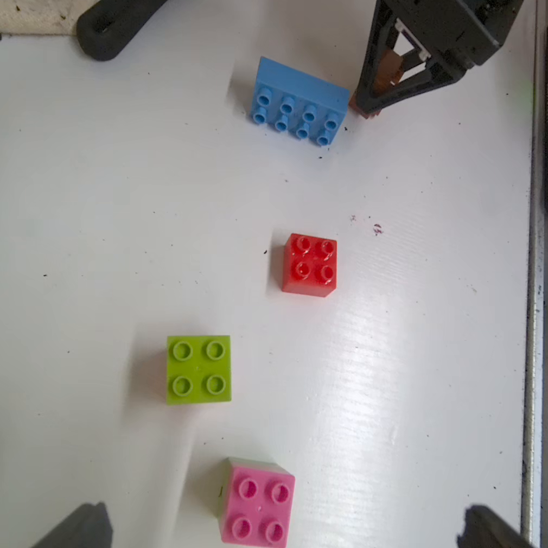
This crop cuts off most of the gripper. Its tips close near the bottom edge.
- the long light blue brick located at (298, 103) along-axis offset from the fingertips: 0.22 m.
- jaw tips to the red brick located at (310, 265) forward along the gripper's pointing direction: 0.15 m.
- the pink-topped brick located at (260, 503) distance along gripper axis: 0.06 m.
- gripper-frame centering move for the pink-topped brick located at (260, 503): Left: 0.01 m, then down: 0.07 m.
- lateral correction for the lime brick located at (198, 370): Left.
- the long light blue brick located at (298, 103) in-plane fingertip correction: Right: 0.01 m, then up: 0.10 m.
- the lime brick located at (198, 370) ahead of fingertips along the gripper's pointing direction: 0.09 m.
